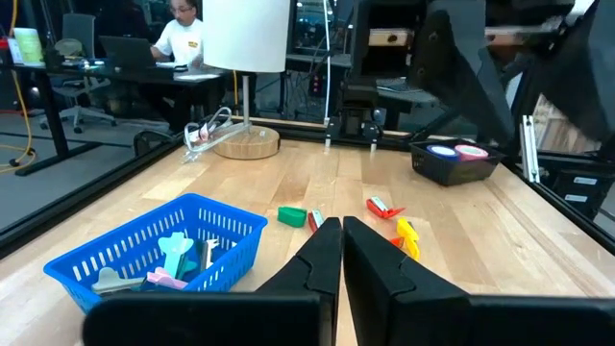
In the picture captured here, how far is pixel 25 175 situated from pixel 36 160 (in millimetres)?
289

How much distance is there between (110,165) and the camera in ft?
8.19

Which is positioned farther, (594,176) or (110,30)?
(110,30)

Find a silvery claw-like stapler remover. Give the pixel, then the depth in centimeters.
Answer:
(208, 130), 64.0 centimeters

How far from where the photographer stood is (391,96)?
4.057 ft

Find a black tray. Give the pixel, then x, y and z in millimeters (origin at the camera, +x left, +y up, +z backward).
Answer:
(453, 153), at (-278, 45, -604)

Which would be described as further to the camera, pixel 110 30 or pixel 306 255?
pixel 110 30

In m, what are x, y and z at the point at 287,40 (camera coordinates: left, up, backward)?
(0.045, 0.267, -0.610)

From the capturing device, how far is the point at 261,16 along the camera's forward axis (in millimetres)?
535

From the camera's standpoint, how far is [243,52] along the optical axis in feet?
1.80

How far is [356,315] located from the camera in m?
0.08

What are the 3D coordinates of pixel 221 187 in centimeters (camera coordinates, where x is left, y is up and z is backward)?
(14.6, -1.9, -51.0)

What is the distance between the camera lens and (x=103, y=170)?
7.910 ft

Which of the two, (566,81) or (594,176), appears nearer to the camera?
(566,81)

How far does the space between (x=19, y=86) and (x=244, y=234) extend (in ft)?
11.17

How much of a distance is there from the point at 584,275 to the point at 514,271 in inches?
3.52

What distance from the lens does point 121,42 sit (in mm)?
2093

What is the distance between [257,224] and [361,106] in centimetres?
47.2

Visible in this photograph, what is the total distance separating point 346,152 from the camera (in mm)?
720
